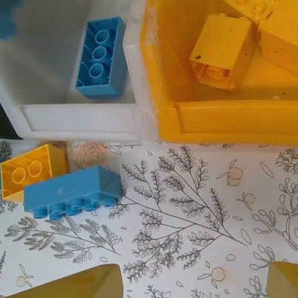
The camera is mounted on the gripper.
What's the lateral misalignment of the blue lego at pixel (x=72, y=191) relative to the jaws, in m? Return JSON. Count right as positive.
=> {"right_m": -0.083}
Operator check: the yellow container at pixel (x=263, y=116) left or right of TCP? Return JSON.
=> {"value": "right"}
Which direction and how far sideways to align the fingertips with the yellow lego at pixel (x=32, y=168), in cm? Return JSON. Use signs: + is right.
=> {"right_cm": -12.7}
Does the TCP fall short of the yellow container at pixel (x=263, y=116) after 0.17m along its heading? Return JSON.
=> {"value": false}
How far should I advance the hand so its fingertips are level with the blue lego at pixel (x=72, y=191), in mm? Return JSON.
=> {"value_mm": 104}
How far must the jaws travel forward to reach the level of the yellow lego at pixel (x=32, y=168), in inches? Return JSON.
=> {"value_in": 5.3}
